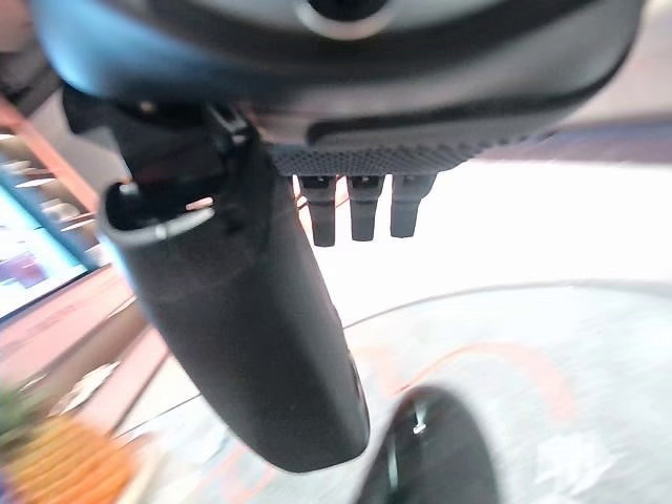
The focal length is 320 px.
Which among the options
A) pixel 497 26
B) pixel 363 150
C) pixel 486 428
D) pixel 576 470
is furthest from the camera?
pixel 486 428

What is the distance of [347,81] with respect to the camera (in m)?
0.05

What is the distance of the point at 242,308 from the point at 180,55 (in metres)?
0.04

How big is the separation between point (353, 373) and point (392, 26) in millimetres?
94

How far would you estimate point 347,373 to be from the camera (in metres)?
0.10

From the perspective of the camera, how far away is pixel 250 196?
0.06 metres

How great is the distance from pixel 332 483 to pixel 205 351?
21.1 centimetres

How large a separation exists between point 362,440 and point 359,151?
0.10 m

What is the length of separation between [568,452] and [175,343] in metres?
0.19

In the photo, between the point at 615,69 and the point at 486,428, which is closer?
the point at 615,69

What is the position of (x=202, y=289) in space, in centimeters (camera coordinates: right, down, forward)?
(-2.6, 0.6, 6.4)

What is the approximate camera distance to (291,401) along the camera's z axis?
89mm

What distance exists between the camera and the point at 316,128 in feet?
0.18

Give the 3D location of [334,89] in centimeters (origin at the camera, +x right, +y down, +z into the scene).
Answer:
(0.0, -2.6, 4.9)

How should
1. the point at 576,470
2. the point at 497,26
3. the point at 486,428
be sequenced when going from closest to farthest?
the point at 497,26, the point at 576,470, the point at 486,428

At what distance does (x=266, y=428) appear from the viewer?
3.68 inches

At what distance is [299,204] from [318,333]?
0.204 ft

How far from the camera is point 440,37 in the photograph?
44mm

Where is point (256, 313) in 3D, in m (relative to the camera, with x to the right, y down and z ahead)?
(-0.017, 0.011, 0.070)

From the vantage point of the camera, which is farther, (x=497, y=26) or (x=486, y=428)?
(x=486, y=428)

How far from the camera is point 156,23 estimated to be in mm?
43

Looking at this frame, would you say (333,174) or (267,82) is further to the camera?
(333,174)

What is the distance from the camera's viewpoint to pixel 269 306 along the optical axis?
7.0cm
